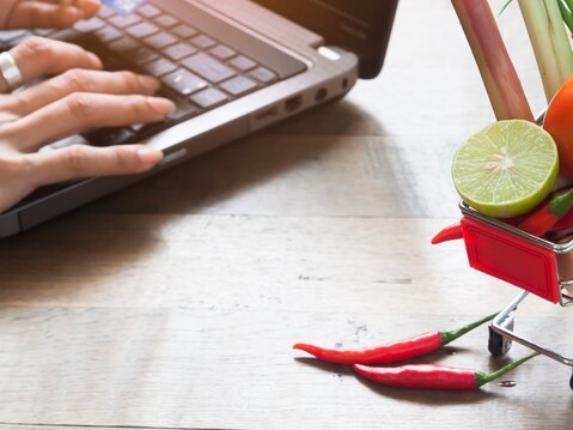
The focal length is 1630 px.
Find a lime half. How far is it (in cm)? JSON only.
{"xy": [506, 168], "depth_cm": 66.9}
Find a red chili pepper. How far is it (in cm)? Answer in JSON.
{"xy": [392, 349], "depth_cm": 74.7}
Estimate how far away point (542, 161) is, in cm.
66.9
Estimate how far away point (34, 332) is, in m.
0.77
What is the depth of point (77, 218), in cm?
85.2
